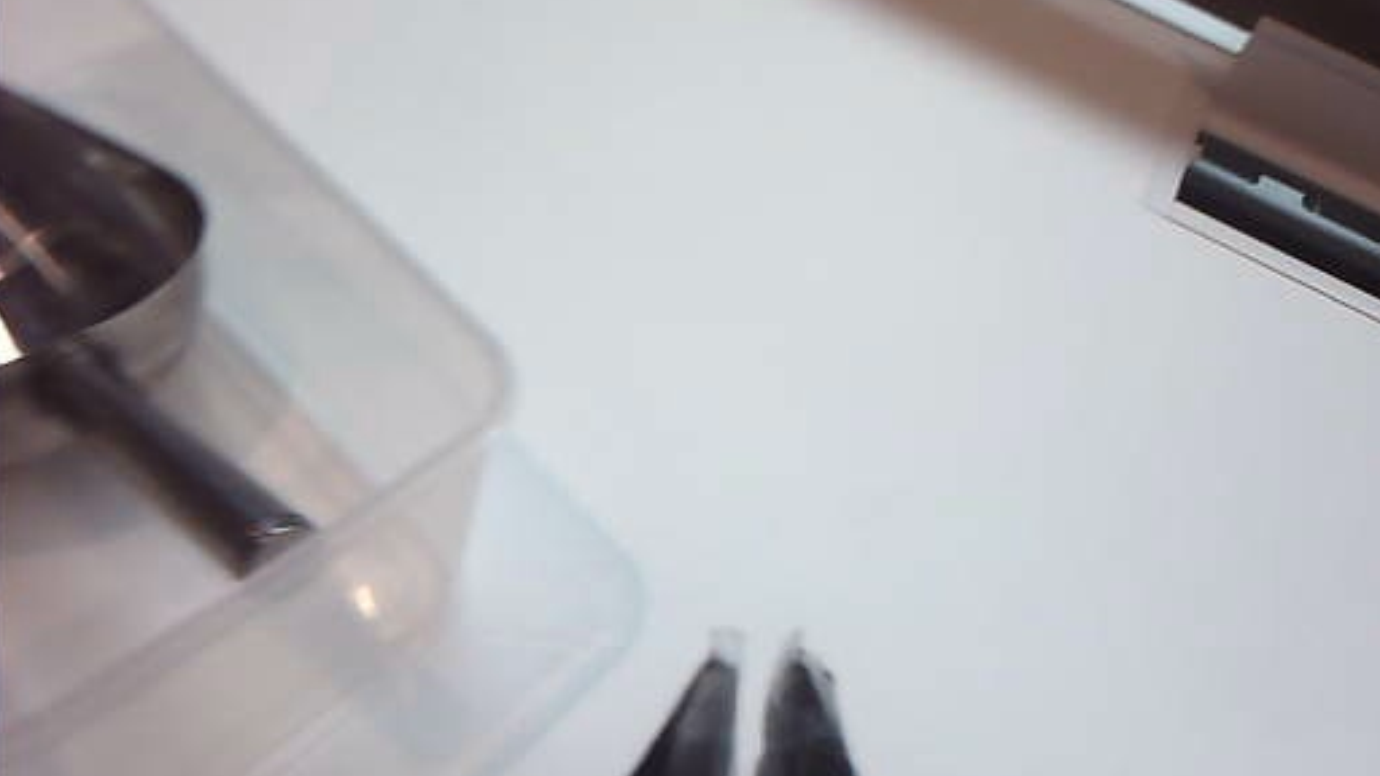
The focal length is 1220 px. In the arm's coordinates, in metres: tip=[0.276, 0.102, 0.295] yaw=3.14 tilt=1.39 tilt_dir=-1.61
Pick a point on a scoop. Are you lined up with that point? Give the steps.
Scoop: pixel (95, 284)
Going straight down, the gripper lands: below the picture
Error right in the picture ≈ -0.177 m
Error up in the picture ≈ 0.201 m
Picture right, in the arm's axes = (cos(yaw), sin(yaw)) = (cos(3.14), sin(3.14)) = (-1.000, 0.002)
Picture up, in the arm's axes = (-sin(yaw), cos(yaw)) = (-0.002, -1.000)
Move = error right * picture right + error up * picture up = -0.177 * (-1.000, 0.002) + 0.201 * (-0.002, -1.000) = (0.177, -0.201) m
Target = tip + move = (0.276, 0.102) + (0.177, -0.201) = (0.453, -0.099) m
Length of the move = sqrt(0.177^2 + (-0.201)^2) = 0.268 m
Lined up (within 0.02 m)? 0.268 >= 0.02, so no
